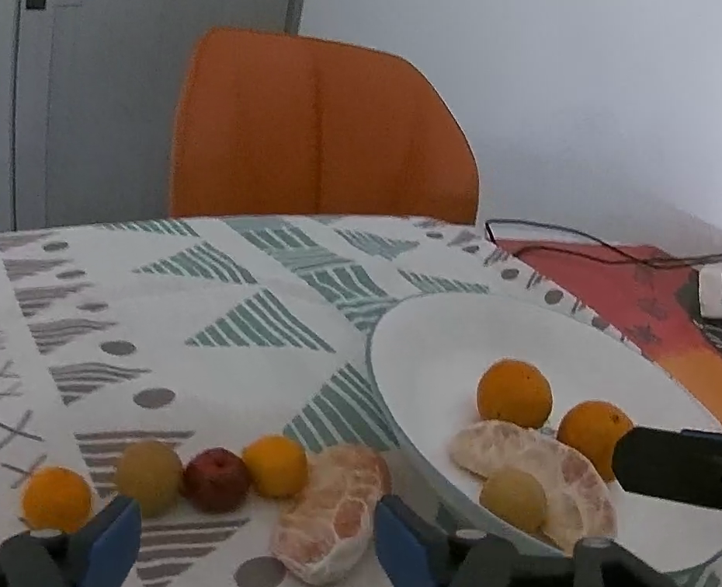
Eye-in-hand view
does the spot at (x=224, y=162) exceed 130 cm in distance from the camera
1. Yes 2. No
Answer: 2. No
Identify the one closer to the camera: the spot at (x=297, y=210) or the spot at (x=252, y=300).
1. the spot at (x=297, y=210) 2. the spot at (x=252, y=300)
Answer: 2. the spot at (x=252, y=300)
Can you tell me whether the spot at (x=223, y=105) or the spot at (x=702, y=513) is closer to the camera?
1. the spot at (x=702, y=513) 2. the spot at (x=223, y=105)
Answer: 1. the spot at (x=702, y=513)
Please tell me the depth of the spot at (x=679, y=460) as seen from the camera.
1. 24.5 cm 2. 14.3 cm 3. 41.9 cm 4. 71.7 cm
Answer: 2. 14.3 cm
distance the spot at (x=76, y=53) and the spot at (x=224, y=162)
1. 208.2 cm 2. 100.0 cm
Answer: 2. 100.0 cm
